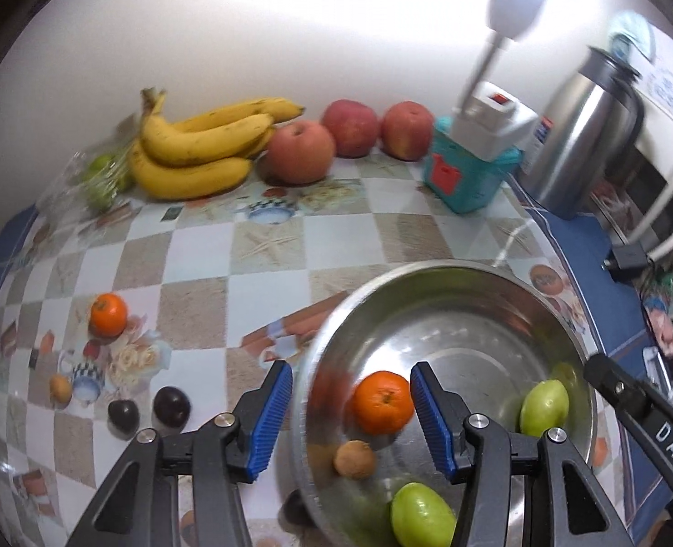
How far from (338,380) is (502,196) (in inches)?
12.42

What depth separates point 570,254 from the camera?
0.268m

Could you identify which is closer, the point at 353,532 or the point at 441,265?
the point at 353,532

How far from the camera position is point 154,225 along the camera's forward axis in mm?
253

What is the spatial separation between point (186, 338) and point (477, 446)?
0.203 m

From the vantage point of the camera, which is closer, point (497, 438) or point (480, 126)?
point (497, 438)

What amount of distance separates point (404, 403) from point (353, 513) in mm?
77

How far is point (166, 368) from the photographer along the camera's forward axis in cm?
17.5

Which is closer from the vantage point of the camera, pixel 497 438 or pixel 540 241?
pixel 497 438

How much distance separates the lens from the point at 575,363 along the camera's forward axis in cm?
15.9

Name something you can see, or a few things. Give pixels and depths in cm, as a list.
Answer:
- tabletop tangerine (108, 314): 16.8 cm
- orange tangerine (382, 401): 14.4 cm

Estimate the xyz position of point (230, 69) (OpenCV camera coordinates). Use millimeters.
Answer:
(-146, -279, 285)

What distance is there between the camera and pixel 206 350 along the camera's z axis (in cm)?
18.6

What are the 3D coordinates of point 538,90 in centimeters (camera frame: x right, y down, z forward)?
(36.2, -34.8, 32.8)

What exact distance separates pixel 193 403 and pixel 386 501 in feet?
0.484

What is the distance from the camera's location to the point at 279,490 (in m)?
0.136

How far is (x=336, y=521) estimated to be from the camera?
0.105m

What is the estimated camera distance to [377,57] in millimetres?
301
